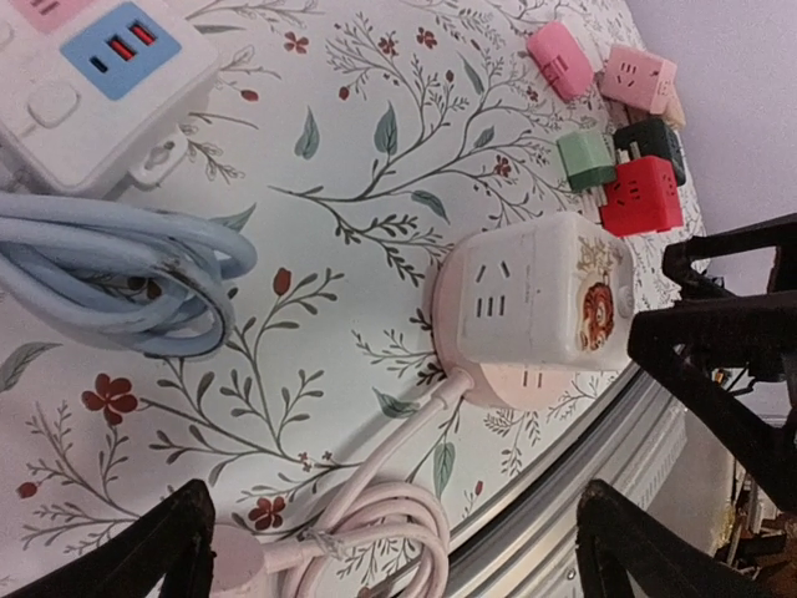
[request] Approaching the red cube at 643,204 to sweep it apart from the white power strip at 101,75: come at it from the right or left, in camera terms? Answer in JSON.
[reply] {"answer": "left"}
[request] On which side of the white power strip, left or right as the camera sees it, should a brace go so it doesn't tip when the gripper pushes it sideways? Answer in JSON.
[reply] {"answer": "left"}
